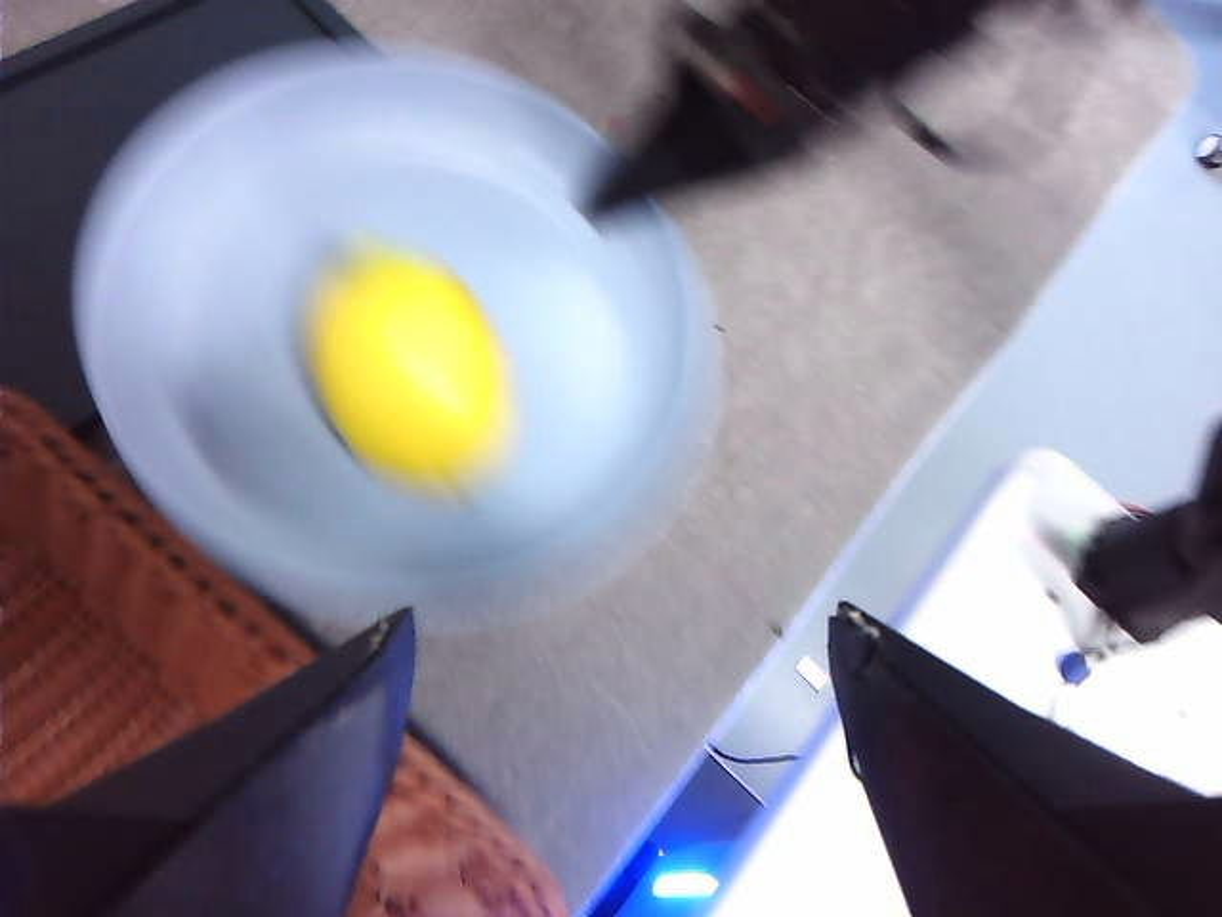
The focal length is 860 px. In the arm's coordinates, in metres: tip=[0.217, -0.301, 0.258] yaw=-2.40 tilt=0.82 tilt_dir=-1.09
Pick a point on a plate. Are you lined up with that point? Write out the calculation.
Plate: at (575, 365)
Where the gripper would land if it went straight down: (462, 772)
Offset right in the picture ≈ 0.021 m
Offset up in the picture ≈ 0.134 m
Picture right, in the arm's axes = (cos(yaw), sin(yaw)) = (cos(-2.40), sin(-2.40)) = (-0.737, -0.675)
Picture up, in the arm's axes = (-sin(yaw), cos(yaw)) = (0.675, -0.737)
Move = offset right * picture right + offset up * picture up = 0.021 * (-0.737, -0.675) + 0.134 * (0.675, -0.737) = (0.075, -0.113) m
New position = tip + move = (0.217, -0.301) + (0.075, -0.113) = (0.292, -0.414) m
Distance to move = sqrt(0.075^2 + (-0.113)^2) = 0.136 m
Lined up (within 0.02 m)? 0.136 >= 0.02, so no
